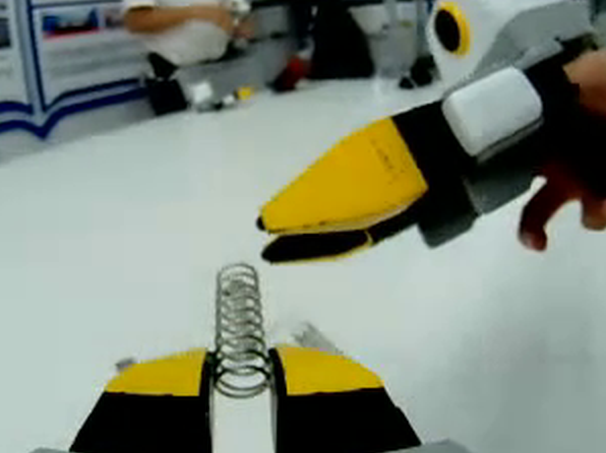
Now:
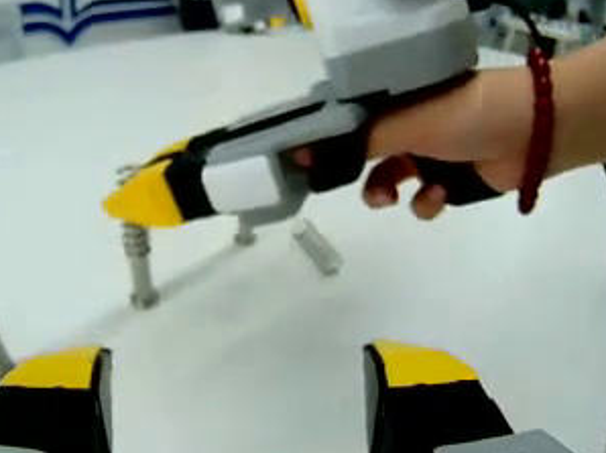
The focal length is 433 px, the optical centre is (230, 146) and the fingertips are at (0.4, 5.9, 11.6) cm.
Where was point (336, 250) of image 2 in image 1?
[331, 342]
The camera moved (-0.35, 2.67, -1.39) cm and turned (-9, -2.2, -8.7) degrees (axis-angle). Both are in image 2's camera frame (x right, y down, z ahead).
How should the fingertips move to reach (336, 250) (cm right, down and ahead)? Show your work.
Match in image 1: (331, 342)
Lens distortion: too large to triangulate
Depth by eye ≈ 29.4 cm
Right of the camera ≈ 7.5 cm
Down from the camera ≈ 7.4 cm
From the fingertips = (right, down, depth) - fingertips = (7.5, 7.4, 29.4) - (0.4, 5.9, 11.6) = (7.1, 1.5, 17.8) cm
Is that point where the fingertips would close? no
